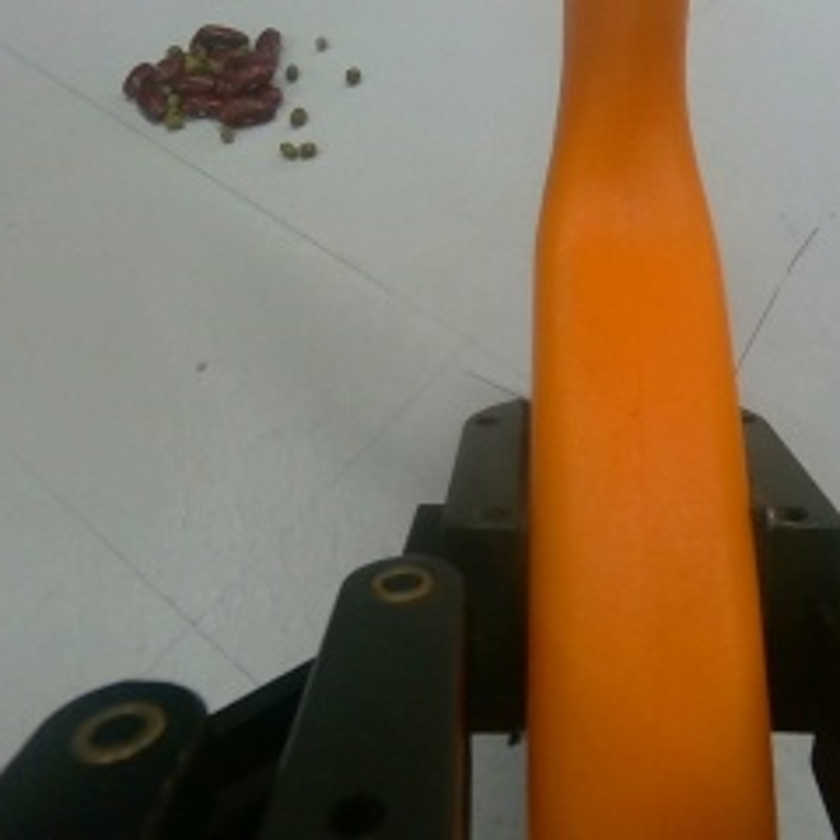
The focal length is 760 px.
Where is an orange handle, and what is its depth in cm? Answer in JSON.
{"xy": [649, 694], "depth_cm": 7.0}
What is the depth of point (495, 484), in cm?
8.8
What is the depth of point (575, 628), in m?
0.074
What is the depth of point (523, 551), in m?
0.080
